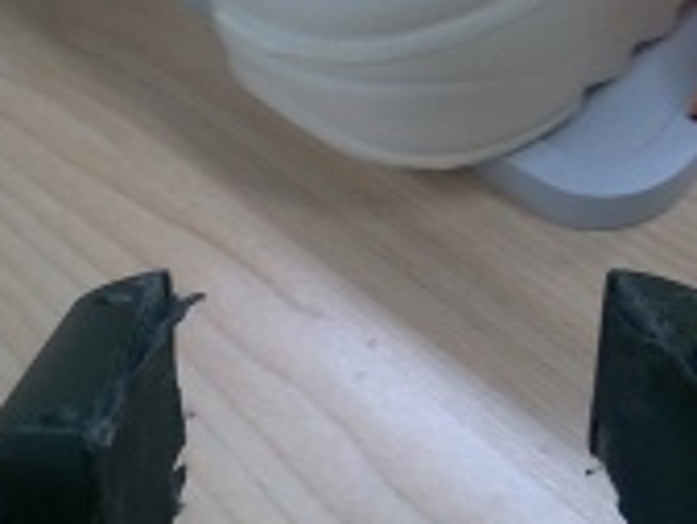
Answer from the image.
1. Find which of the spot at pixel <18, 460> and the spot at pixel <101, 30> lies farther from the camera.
the spot at pixel <101, 30>
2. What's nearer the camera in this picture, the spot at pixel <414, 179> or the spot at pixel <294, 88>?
the spot at pixel <294, 88>
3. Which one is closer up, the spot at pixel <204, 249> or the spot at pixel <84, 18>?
the spot at pixel <204, 249>
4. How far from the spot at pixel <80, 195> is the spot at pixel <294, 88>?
3.1 inches
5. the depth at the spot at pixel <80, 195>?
9.1 inches
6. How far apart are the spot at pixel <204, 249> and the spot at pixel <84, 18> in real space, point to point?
3.8 inches
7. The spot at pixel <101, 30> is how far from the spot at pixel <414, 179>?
4.4 inches
